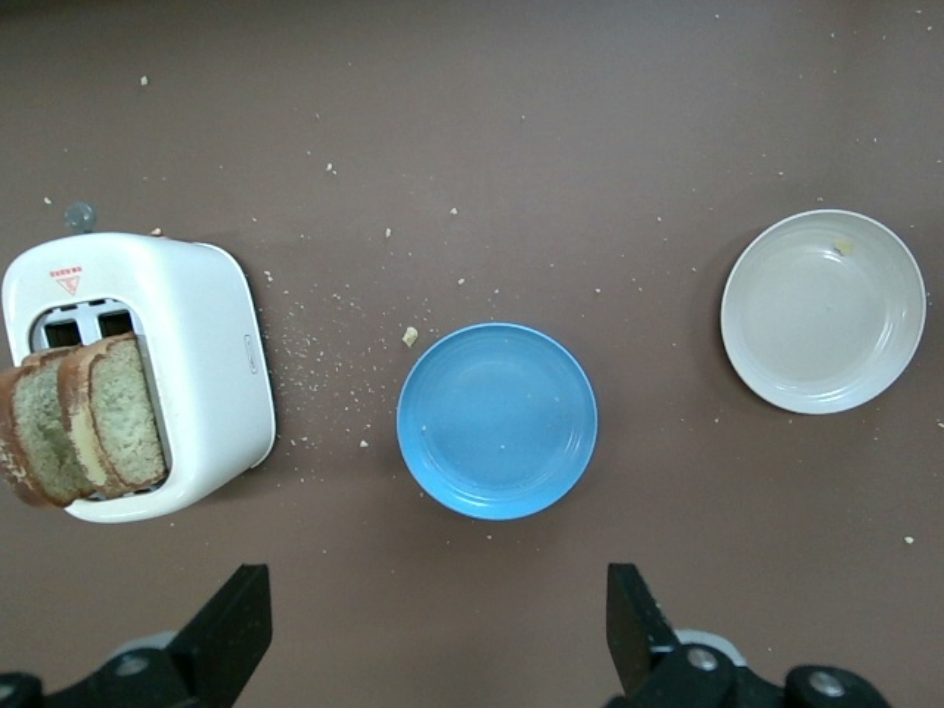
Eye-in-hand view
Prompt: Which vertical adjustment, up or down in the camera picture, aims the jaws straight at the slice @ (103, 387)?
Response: up

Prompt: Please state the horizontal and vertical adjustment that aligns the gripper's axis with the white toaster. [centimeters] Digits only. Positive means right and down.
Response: -28.0, -9.3

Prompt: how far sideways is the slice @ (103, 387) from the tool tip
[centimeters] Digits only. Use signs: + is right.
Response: -24.7

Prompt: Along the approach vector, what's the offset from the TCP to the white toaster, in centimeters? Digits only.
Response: 26.4

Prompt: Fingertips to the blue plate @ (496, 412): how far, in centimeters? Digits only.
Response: 42.0

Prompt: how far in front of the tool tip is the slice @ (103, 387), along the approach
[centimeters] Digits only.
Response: 22.8

